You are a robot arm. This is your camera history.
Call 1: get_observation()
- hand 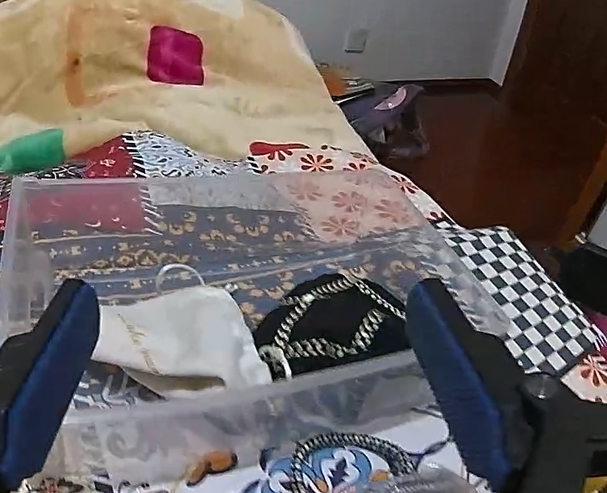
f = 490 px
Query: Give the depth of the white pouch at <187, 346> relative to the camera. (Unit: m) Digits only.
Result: 0.240
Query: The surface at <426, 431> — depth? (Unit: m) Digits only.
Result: 0.279
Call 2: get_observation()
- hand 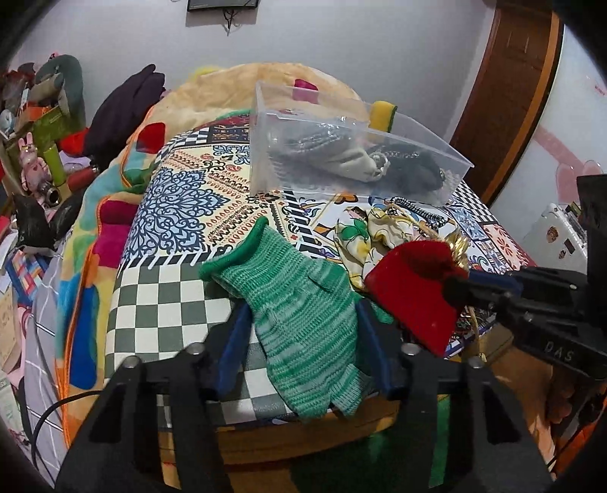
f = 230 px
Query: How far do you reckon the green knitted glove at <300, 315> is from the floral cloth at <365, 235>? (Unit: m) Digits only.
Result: 0.086
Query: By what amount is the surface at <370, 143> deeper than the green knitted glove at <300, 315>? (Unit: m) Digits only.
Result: 0.074
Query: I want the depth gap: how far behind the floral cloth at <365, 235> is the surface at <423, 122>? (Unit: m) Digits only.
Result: 1.534
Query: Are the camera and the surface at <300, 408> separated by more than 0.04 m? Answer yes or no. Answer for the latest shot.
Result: yes
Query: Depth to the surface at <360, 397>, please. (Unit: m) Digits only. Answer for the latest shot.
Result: 0.094
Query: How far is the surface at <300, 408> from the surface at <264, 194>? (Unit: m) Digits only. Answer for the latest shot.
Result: 0.173
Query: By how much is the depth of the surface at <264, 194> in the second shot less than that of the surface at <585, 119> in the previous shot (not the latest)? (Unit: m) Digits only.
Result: 1.583
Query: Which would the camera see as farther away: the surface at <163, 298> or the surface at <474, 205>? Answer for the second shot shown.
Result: surface at <474, 205>
